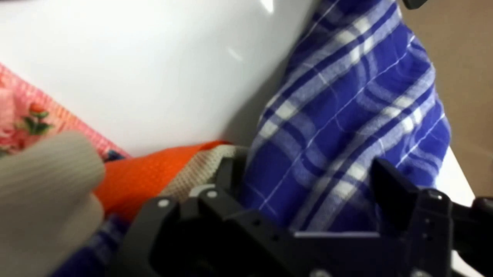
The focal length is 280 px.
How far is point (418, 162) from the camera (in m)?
0.193
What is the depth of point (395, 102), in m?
0.198
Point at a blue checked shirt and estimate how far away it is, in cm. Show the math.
Position in the image: (353, 110)
Opposite edges: (282, 85), (441, 164)
Size in the image = sqrt((441 - 282)^2 + (164 - 85)^2) = 178 px
Real size ≈ 12.7 cm
Depth = focal length * real size / size in the image = 280 * 12.7 / 178 = 20.0 cm
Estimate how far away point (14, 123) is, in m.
0.135
